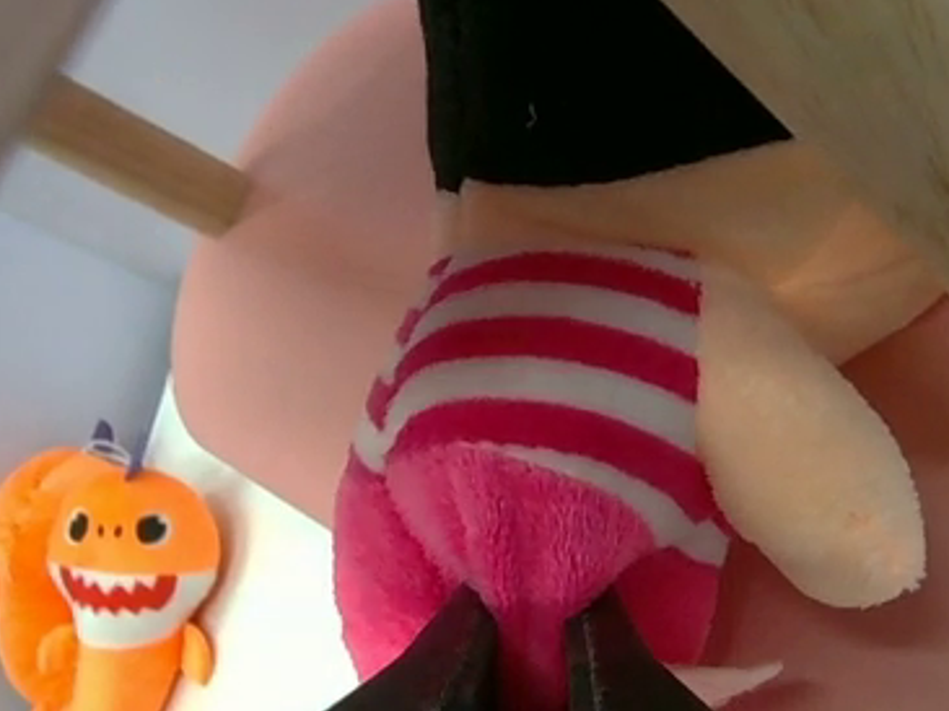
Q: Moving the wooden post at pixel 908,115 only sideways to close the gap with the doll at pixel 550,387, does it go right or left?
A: Left.
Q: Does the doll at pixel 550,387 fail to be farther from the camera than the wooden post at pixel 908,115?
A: No.
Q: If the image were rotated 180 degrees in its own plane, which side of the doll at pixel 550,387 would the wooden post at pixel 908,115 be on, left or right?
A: Left.
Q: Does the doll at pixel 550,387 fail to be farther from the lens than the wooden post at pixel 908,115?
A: No.
